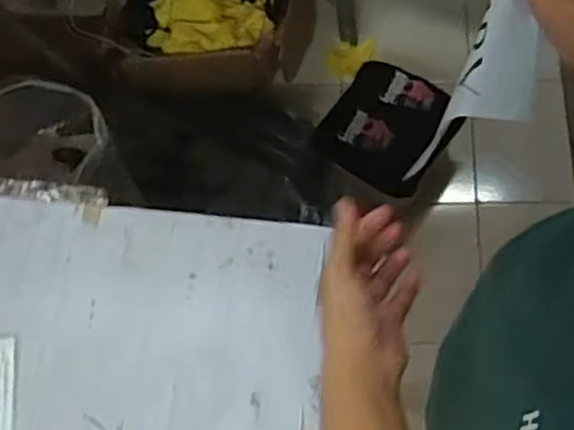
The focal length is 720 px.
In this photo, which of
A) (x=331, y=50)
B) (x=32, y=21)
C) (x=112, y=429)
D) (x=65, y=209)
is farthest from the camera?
(x=331, y=50)

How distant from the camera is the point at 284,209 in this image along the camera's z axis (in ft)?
4.798

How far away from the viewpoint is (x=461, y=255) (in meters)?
1.504

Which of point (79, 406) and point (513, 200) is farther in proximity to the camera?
point (513, 200)

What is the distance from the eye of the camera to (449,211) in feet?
4.903

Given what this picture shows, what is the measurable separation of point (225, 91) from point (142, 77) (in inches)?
6.92

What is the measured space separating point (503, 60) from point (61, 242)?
0.467m

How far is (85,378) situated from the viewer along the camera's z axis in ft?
2.309

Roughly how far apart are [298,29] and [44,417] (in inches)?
44.70

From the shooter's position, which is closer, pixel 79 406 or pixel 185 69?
pixel 79 406

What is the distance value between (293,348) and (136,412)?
15.4 centimetres

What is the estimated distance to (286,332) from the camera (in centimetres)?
69.8

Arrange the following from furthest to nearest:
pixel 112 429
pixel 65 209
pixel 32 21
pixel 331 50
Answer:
1. pixel 331 50
2. pixel 32 21
3. pixel 65 209
4. pixel 112 429

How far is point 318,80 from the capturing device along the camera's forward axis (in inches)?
65.01

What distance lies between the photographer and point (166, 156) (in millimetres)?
1376

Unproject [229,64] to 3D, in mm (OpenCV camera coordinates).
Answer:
(-120, -317, 1509)

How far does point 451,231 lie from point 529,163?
21.6cm

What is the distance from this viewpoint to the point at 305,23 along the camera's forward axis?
1.634m

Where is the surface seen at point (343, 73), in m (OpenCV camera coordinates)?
(0.131, -0.330, 1.658)

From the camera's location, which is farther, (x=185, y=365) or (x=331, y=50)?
(x=331, y=50)

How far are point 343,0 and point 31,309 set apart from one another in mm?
1144

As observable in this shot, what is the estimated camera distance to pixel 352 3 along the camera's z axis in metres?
1.640

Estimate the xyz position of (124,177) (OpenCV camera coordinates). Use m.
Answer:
(-0.298, -0.070, 1.356)
